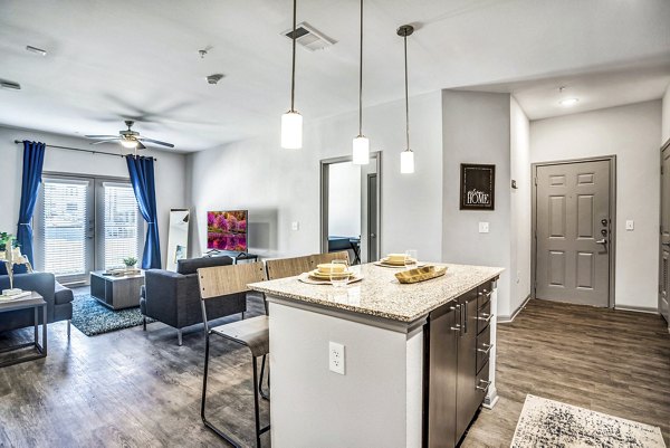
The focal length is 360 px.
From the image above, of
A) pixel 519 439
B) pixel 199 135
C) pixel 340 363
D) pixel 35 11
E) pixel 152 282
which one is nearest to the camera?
pixel 340 363

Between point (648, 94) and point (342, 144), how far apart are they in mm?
3625

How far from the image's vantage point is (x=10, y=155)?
5602 mm

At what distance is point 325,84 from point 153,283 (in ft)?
9.13

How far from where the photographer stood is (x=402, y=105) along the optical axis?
14.0 ft

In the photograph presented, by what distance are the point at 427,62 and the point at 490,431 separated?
116 inches

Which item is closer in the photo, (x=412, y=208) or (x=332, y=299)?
(x=332, y=299)

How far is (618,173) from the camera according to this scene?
4.64 metres

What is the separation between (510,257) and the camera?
163 inches

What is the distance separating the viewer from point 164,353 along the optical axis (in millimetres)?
3279

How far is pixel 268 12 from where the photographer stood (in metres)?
2.47

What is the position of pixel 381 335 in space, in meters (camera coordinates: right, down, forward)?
(0.18, 0.43, 1.39)

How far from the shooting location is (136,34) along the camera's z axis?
2.75 metres

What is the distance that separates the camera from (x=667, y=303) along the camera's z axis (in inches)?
157

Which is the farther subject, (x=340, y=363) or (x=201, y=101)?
(x=201, y=101)

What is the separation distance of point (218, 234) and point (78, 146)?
9.42ft

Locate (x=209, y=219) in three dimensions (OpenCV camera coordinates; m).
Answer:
(-2.30, -0.08, 6.54)

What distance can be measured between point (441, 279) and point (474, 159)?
2506 mm

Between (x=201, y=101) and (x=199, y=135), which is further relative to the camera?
(x=199, y=135)

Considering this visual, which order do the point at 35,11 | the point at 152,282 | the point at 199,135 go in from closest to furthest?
the point at 35,11 < the point at 152,282 < the point at 199,135

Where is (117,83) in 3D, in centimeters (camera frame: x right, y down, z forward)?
(-229, -148, 377)

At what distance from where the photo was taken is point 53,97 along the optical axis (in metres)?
4.22

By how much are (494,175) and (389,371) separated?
3382mm
